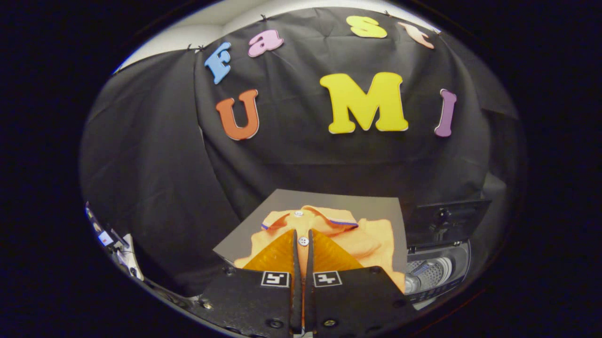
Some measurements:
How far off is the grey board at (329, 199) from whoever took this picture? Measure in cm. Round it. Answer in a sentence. The grey board at (329, 199) lies at roughly 40 centimetres from the camera.
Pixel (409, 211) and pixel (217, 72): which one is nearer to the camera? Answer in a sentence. Measured from the camera, the closer of pixel (409, 211) and pixel (217, 72) is pixel (217, 72).
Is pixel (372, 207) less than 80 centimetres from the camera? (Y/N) Y.
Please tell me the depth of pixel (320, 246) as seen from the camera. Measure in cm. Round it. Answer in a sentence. The distance from the camera to pixel (320, 246) comes out to 11 centimetres.
